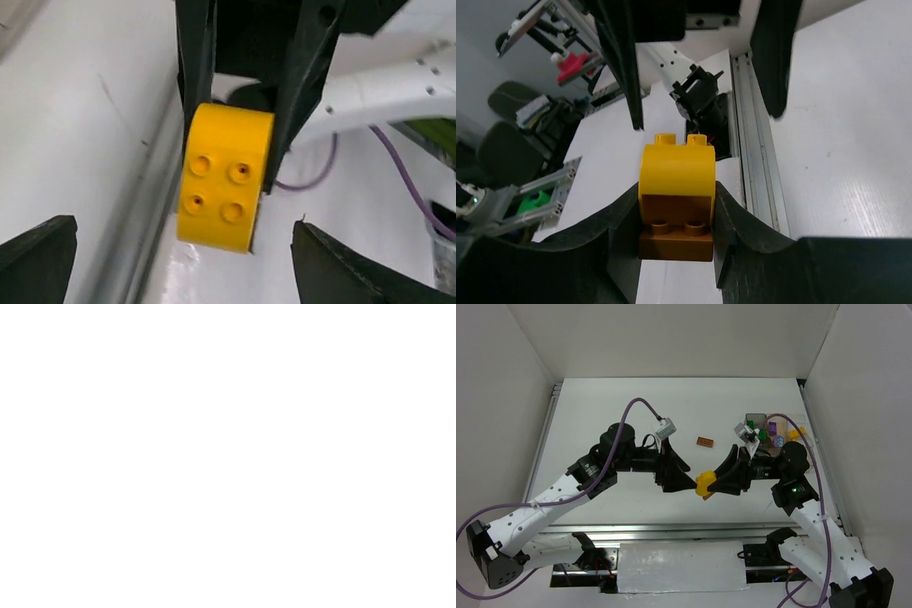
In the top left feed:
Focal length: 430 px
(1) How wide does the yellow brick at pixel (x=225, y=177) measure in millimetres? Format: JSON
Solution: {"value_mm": 32}
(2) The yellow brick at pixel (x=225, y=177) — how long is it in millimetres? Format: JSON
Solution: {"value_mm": 60}
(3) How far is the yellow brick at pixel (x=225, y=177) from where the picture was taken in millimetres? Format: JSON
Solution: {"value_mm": 171}
